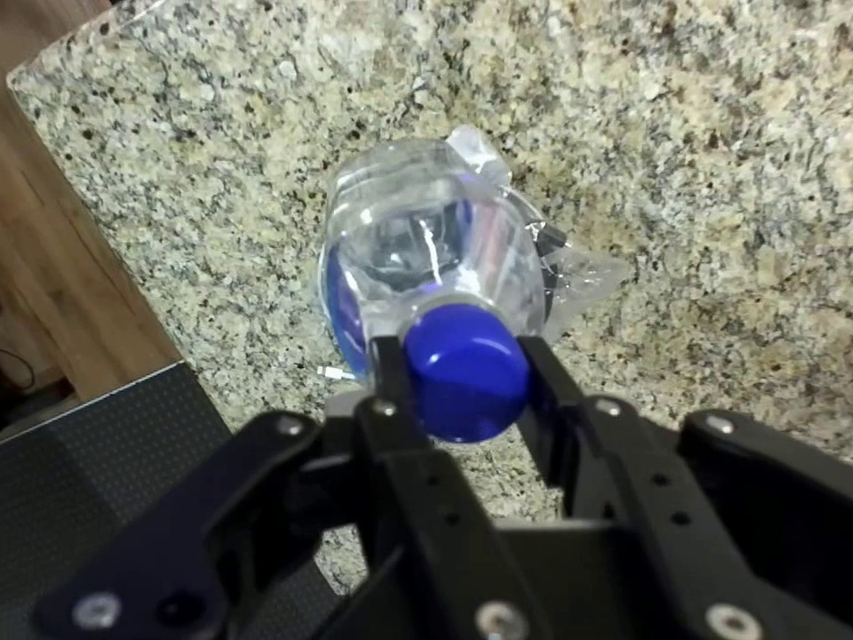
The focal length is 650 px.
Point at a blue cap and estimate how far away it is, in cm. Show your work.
Position in the image: (469, 365)
Edge pixels: (455, 304), (484, 439)
Span in pixels = √((484 − 455)² + (439 − 304)²) = 138 px
Actual span ≈ 3.4 cm
Distance = focal length × actual span ÷ span in pixels = 650 × 3.4 ÷ 138 = 16.0 cm
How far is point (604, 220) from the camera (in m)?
0.433
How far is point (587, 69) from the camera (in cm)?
39.8
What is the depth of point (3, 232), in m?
1.324
